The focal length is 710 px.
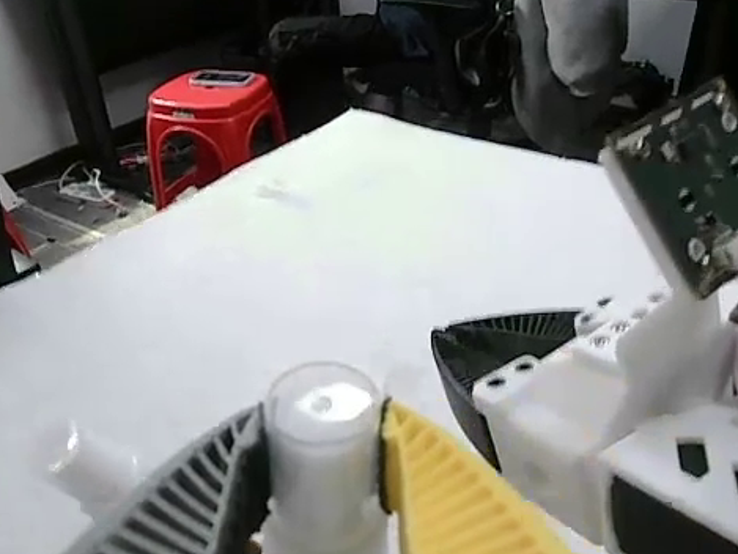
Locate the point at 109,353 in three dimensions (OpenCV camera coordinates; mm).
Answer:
(-162, 48, 438)

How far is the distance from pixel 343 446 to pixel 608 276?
399 mm

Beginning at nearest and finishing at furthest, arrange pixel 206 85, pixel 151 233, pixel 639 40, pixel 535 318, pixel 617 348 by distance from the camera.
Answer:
pixel 617 348 < pixel 535 318 < pixel 151 233 < pixel 206 85 < pixel 639 40

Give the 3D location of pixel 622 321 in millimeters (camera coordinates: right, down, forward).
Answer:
(69, 12, 196)

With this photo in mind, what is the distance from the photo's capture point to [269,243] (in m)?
0.534

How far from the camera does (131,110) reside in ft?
7.009

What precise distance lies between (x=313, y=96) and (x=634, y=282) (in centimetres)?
146.3

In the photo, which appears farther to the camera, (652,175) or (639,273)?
(639,273)

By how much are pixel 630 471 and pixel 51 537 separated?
0.279m

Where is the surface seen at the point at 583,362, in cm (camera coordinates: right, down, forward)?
(5.6, 2.2, 18.6)

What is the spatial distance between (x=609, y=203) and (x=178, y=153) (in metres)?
1.414

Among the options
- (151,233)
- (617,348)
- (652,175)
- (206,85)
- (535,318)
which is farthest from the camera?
(206,85)

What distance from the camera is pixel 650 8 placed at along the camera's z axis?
2126 millimetres

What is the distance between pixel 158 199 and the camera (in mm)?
1716

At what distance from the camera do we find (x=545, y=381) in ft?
0.638

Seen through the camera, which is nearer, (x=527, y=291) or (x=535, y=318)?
(x=535, y=318)

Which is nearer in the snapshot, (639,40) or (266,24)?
(266,24)

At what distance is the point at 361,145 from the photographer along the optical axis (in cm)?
66.8

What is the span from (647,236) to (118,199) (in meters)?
1.961

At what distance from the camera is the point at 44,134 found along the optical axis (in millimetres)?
2031

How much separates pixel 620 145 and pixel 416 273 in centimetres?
35.0

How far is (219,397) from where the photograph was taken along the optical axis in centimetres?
40.1

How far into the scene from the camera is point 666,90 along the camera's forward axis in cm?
209.2
